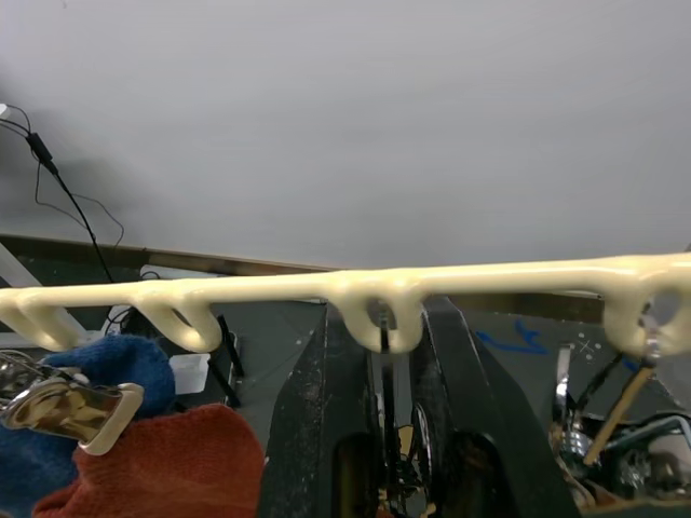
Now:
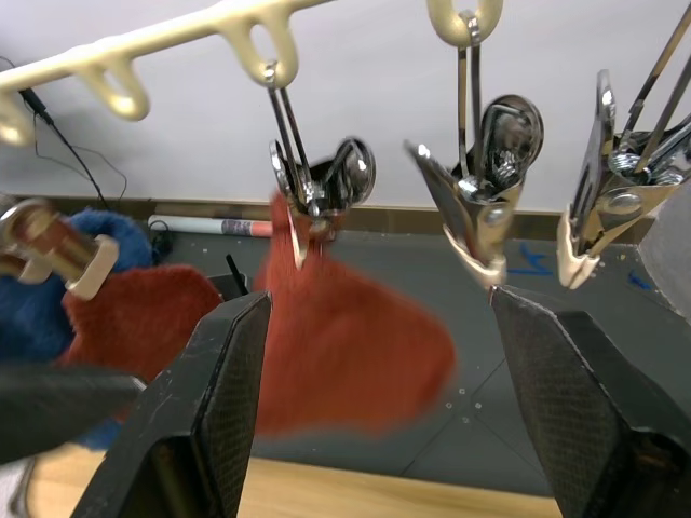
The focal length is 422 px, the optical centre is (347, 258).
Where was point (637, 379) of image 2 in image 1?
on the gripper
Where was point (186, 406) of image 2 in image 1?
on the gripper
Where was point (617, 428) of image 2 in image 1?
on the gripper
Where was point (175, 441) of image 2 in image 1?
on the gripper
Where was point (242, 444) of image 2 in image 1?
on the gripper
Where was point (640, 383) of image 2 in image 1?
on the gripper
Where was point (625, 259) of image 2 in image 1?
hidden
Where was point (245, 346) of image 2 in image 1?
on the gripper
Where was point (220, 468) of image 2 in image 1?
on the gripper
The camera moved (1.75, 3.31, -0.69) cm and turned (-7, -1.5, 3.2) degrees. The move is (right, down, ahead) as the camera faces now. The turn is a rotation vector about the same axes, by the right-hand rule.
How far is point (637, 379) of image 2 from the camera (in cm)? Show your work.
Same point in image 1: it moves with the camera, so can't triangulate
Depth ≈ 6.5 cm
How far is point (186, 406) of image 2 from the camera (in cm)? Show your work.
Same point in image 1: it moves with the camera, so can't triangulate
Depth ≈ 6.2 cm
